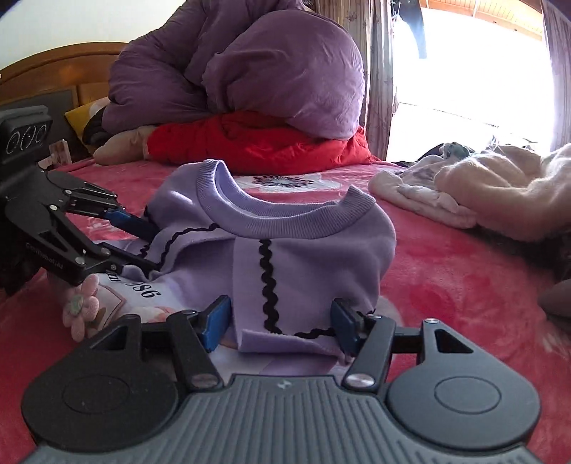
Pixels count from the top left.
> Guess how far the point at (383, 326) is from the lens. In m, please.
0.087 m
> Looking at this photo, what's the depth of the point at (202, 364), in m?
0.063 m
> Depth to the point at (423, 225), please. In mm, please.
358 mm
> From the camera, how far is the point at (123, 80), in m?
0.601 m
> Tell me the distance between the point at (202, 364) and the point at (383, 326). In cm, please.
6.2 cm
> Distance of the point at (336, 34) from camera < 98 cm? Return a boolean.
true
